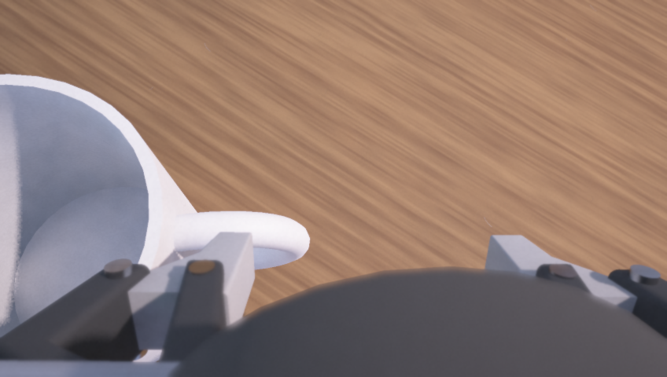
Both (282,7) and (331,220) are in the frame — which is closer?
(331,220)

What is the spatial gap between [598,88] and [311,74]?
163mm

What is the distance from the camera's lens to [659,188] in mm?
209

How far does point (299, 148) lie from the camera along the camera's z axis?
191mm

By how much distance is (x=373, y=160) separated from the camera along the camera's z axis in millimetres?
194

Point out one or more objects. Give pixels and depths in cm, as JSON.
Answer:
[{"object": "mug", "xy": [96, 201], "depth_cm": 16.7}]

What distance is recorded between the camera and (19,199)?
14.3cm

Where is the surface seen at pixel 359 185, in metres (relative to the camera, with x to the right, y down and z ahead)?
(0.012, -0.001, 0.188)

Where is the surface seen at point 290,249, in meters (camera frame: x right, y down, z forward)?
(-0.013, 0.018, 0.117)

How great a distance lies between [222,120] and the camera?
19.1 cm

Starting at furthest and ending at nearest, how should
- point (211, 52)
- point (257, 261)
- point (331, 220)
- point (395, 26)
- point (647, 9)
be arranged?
point (647, 9) → point (395, 26) → point (211, 52) → point (331, 220) → point (257, 261)

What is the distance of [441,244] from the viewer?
18.4 cm

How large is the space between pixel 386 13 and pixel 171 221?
0.179 meters

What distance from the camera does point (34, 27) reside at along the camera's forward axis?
19.5cm

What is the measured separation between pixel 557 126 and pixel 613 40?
7.9 cm

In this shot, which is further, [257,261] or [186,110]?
[186,110]

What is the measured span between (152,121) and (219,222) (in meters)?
0.108

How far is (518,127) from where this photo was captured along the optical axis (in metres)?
0.210
